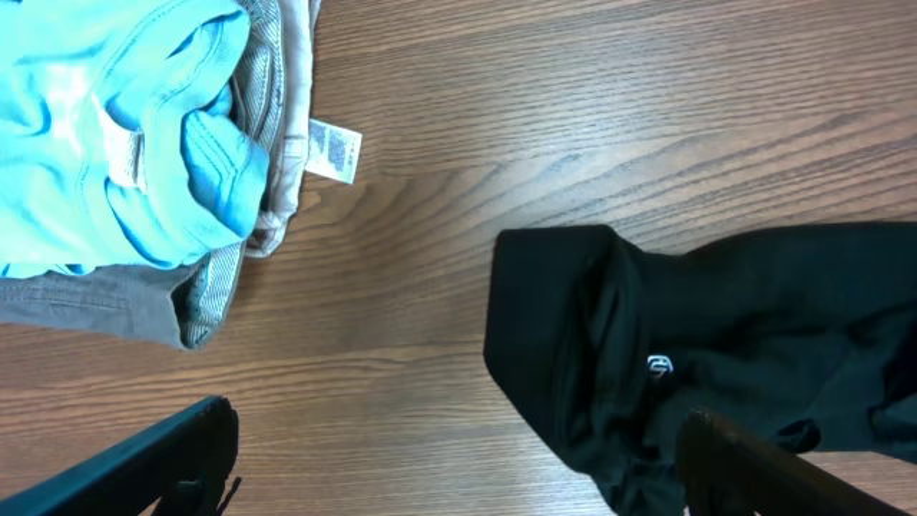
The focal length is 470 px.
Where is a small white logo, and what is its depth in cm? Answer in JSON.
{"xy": [661, 366], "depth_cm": 27.0}
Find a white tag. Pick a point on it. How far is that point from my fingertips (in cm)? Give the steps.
Where the fingertips would meet: pixel (455, 423), depth ≈ 9.5 cm
White tag: pixel (335, 142), depth ≈ 32.8 cm
Ahead = object depth − fingertip depth = 32.8 − 9.5 = 23.3 cm
Right of the fingertips ≈ -8.7 cm
Down from the fingertips ≈ -11.6 cm
Total distance = √(ahead² + right² + down²) = √(23.3² + (-8.7)² + (-11.6)²) = 27.4 cm
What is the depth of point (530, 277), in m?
0.324
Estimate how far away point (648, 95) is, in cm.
31.4
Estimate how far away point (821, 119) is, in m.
0.308
